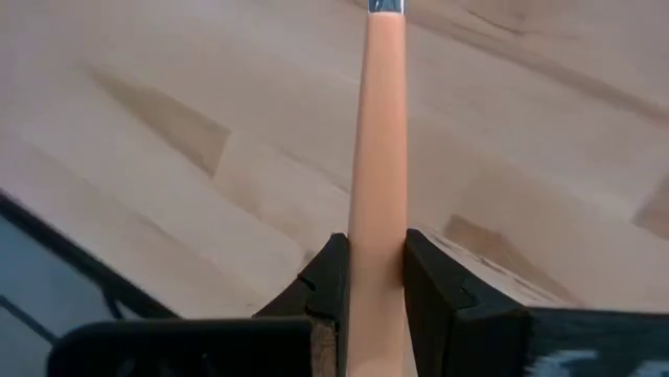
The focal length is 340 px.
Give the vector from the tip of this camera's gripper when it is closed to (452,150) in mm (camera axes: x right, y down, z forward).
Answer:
(42, -37, 50)

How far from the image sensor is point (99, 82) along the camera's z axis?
214 millimetres

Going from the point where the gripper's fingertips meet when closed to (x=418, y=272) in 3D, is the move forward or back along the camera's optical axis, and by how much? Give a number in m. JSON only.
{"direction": "back", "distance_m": 0.030}

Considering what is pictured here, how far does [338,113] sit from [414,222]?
0.220 feet

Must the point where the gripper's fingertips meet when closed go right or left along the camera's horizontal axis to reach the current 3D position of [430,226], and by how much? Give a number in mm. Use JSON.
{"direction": "right", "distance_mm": 34}

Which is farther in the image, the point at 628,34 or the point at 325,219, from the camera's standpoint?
the point at 325,219

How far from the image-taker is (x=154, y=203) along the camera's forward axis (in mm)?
220

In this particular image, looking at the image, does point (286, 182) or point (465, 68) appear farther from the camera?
point (286, 182)

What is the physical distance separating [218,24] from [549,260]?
0.205 metres

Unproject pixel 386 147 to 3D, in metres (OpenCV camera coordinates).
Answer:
(0.013, -0.012, 0.094)

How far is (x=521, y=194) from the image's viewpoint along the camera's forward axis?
0.154 m

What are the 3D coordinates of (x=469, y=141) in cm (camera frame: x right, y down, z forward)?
(6.0, -2.2, 15.6)

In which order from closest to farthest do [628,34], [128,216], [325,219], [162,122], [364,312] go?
[364,312], [628,34], [325,219], [162,122], [128,216]

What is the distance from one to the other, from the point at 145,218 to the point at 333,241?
0.180 m

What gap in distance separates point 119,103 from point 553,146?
0.244 meters

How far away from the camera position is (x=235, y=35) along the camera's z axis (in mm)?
181

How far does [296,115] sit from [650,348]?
0.537 feet

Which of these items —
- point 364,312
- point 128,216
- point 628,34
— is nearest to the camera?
point 364,312

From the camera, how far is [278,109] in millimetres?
181

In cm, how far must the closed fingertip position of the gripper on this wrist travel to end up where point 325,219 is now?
7.8

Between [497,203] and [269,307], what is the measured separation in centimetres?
12.9

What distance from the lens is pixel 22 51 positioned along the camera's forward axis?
9.02 inches

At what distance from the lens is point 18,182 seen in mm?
256

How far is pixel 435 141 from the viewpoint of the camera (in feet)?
0.526

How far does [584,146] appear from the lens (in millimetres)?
143

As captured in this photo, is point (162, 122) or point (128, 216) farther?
point (128, 216)

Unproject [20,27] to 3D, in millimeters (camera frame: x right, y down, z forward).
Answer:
(-214, -109, 225)
